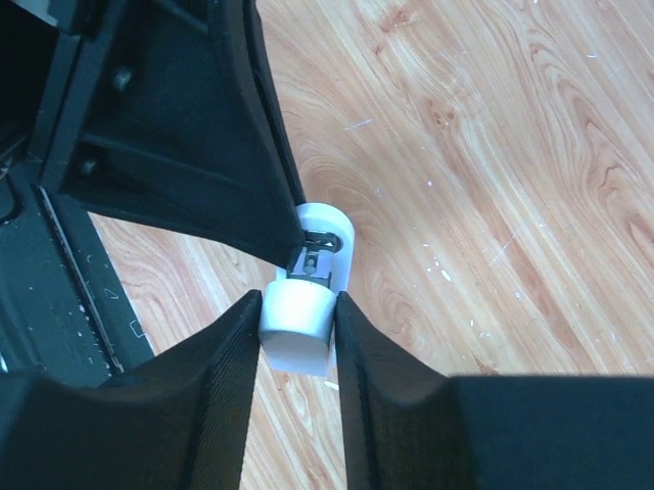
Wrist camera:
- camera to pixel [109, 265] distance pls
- about 12.5 inches
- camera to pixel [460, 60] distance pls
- about 13.9 inches
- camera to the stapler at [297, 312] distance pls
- about 4.9 inches
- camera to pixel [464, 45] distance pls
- about 14.0 inches
